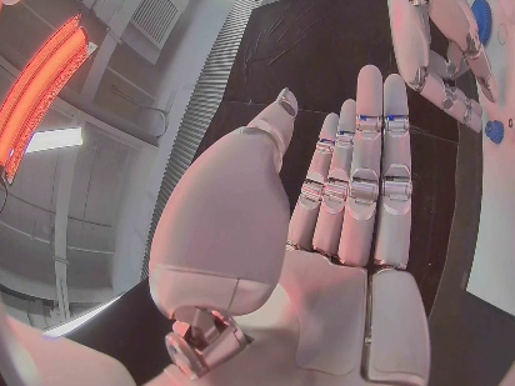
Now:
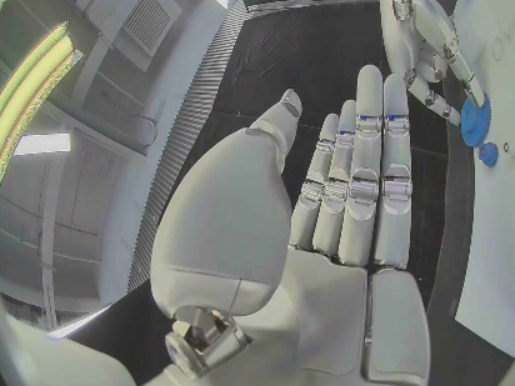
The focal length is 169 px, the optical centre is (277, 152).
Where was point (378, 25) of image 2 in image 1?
[387, 11]
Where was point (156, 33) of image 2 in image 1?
[164, 25]
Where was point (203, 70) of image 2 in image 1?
[212, 60]
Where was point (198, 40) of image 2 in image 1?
[206, 30]
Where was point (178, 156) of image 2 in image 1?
[190, 146]
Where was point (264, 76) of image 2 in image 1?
[274, 64]
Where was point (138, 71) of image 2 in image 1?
[147, 64]
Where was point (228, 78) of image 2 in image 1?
[238, 66]
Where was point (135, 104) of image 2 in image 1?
[145, 96]
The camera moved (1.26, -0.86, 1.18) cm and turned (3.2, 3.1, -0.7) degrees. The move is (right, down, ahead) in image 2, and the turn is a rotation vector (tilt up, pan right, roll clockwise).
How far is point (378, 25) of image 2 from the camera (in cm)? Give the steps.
Match in image 1: (387, 11)
Lens distortion: too large to triangulate
Depth by eye ≈ 78.1 cm
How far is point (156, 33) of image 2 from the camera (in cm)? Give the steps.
Match in image 1: (164, 25)
Lens distortion: too large to triangulate
Depth by eye ≈ 149.4 cm
